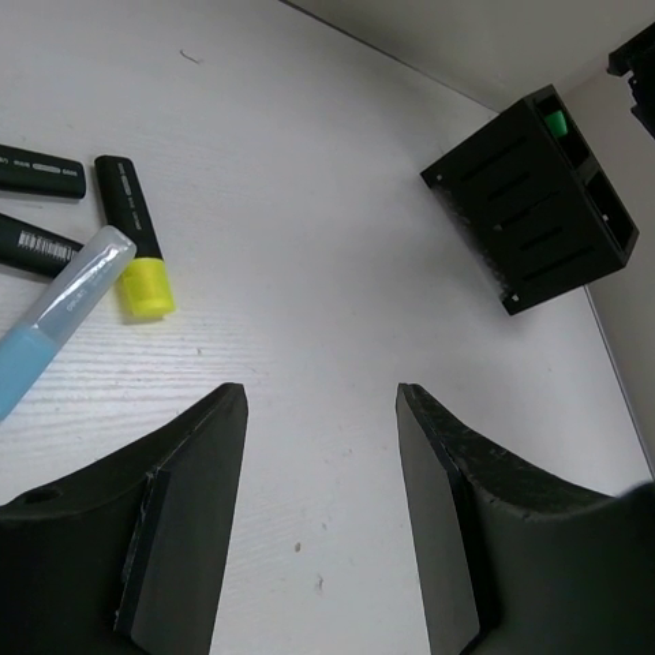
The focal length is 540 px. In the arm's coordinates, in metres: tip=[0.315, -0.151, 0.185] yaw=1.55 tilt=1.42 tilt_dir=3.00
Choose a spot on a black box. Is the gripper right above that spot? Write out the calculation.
Black box: at (535, 205)
Spot straight below the gripper: (115, 496)
Gap right in the picture ≈ 0.317 m
Gap up in the picture ≈ 0.304 m
Picture right, in the arm's axes = (cos(yaw), sin(yaw)) = (cos(1.55), sin(1.55)) = (0.021, 1.000)
Picture up, in the arm's axes = (-sin(yaw), cos(yaw)) = (-1.000, 0.021)
Move = gap right × picture right + gap up × picture up = 0.317 × (0.021, 1.000) + 0.304 × (-1.000, 0.021) = (-0.297, 0.323) m
Goal = tip + move = (0.315, -0.151) + (-0.297, 0.323) = (0.018, 0.172) m
Length of the move = √((-0.297)² + 0.323²) = 0.439 m
Lined up (within 0.02 m)? 0.439 ≥ 0.02, so no
